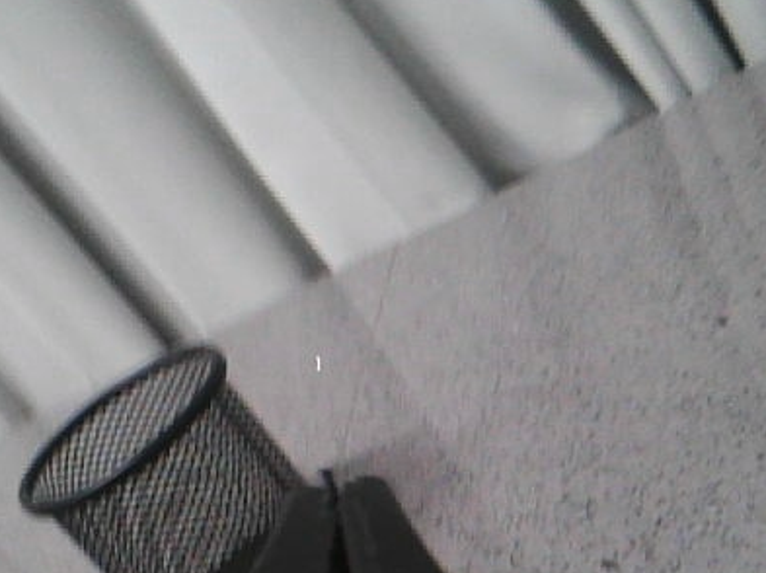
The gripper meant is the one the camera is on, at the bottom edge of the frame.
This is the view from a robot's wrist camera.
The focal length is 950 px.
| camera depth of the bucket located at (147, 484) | 31.4 cm. |
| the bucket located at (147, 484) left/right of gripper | Left. |
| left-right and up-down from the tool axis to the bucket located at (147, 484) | Left by 6.2 cm, down by 9.7 cm. |
